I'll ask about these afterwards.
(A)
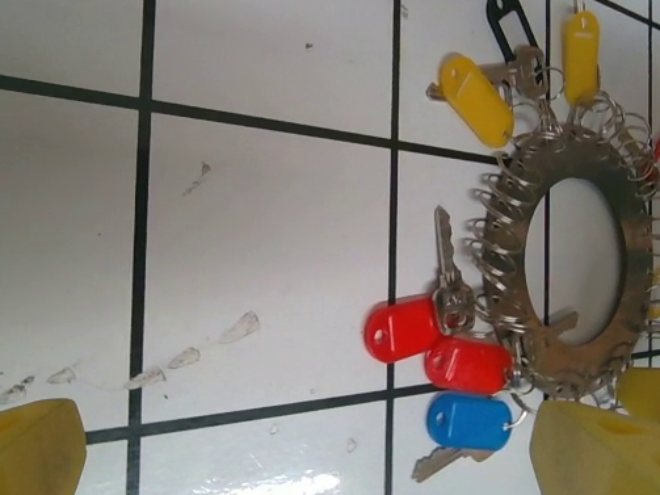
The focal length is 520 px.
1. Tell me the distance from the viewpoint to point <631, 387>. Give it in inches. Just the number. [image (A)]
9.4
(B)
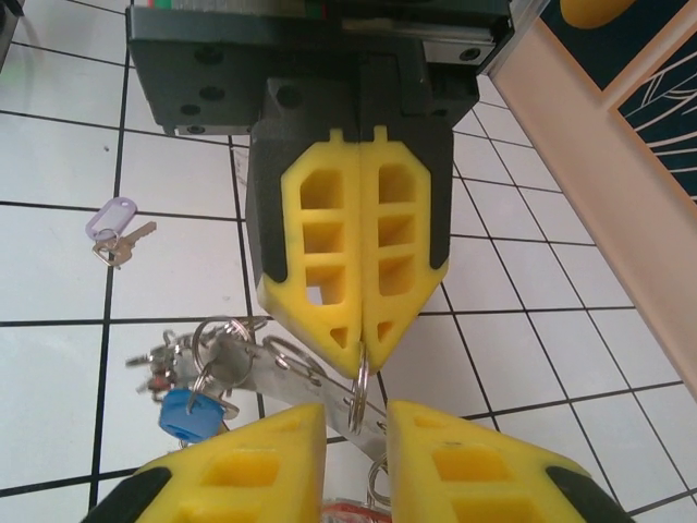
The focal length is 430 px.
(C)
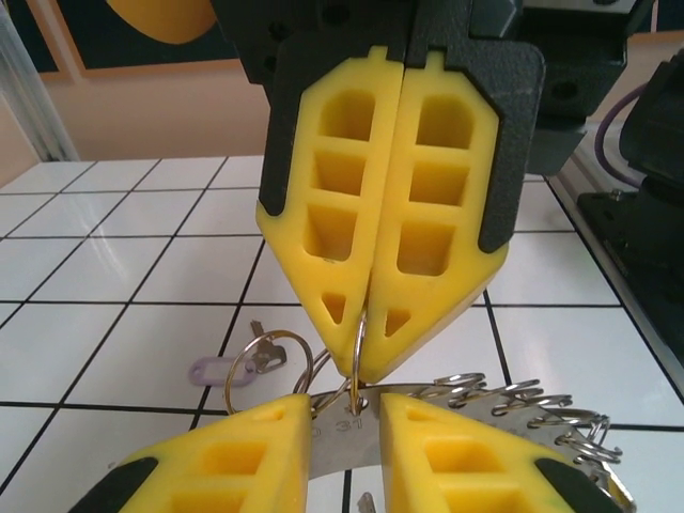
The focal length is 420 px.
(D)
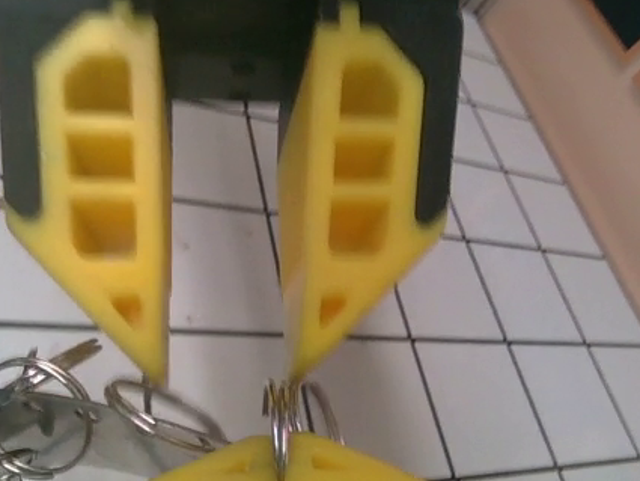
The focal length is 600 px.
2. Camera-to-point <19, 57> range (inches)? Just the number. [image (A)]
5.4
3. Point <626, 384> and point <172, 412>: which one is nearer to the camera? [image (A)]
point <172, 412>
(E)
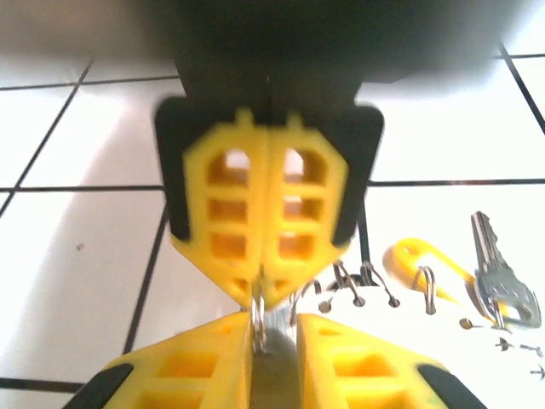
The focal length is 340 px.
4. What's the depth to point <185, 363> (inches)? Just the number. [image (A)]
6.4
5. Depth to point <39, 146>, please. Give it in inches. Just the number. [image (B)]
13.9
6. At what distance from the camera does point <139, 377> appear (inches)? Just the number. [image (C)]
11.8
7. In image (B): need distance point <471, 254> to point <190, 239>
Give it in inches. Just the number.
11.8
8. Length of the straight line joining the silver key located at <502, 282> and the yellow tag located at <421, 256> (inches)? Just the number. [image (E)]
1.3
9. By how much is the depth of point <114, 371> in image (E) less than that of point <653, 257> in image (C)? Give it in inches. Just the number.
10.6
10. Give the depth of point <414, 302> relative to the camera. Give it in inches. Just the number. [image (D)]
18.3
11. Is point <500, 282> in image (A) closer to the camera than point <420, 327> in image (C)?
no
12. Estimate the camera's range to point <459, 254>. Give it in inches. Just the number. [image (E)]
5.7
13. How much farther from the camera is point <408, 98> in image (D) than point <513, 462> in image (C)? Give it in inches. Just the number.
1.7
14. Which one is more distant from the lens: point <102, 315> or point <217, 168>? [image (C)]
point <217, 168>
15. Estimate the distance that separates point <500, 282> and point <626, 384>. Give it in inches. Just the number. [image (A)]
2.8
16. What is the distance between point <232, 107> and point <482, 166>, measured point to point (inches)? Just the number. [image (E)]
5.9
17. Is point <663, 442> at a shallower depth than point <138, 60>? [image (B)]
no
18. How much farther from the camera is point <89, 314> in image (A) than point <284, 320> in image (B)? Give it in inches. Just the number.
1.4
